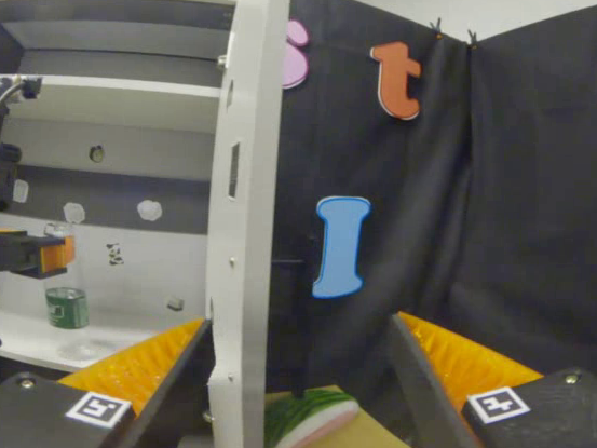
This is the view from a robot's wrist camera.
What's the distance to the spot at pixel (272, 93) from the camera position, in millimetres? 185
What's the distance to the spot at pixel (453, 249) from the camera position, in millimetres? 1000
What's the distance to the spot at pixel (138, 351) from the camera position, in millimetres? 120
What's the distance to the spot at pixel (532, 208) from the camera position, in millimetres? 797
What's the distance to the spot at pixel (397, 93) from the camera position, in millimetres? 898
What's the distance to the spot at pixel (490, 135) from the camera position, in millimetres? 929
